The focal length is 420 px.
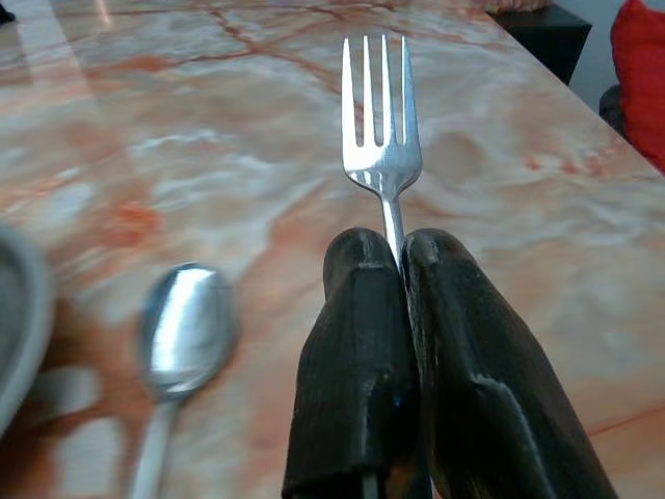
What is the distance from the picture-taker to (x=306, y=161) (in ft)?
0.89

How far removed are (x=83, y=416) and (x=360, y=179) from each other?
130mm

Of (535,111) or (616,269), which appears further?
(535,111)

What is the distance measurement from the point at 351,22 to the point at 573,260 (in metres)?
0.41

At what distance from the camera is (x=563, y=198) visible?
24.0cm

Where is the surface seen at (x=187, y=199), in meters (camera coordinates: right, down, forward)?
(-0.086, -0.027, 0.245)

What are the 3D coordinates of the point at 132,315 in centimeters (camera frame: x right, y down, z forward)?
(-8.8, 3.1, 18.3)

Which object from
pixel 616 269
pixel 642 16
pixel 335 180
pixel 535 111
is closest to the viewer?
pixel 616 269

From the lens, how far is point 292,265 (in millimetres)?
203

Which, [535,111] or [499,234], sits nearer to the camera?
[499,234]

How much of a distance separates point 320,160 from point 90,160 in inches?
6.13

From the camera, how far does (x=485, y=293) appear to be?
0.230 feet

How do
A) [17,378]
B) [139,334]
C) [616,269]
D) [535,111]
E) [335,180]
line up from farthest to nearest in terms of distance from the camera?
[535,111]
[335,180]
[616,269]
[139,334]
[17,378]

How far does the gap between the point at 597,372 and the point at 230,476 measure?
0.14m

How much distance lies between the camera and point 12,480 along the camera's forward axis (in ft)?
0.45

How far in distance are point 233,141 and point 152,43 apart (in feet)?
0.86

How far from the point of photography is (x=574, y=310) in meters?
0.18

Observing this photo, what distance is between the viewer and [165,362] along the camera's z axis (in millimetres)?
152

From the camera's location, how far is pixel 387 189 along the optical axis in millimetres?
118

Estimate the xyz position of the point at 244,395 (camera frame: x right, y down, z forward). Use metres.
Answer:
(-0.033, 0.056, 0.155)

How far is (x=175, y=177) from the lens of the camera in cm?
26.3

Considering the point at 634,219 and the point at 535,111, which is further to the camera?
the point at 535,111

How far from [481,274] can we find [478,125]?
0.855 ft
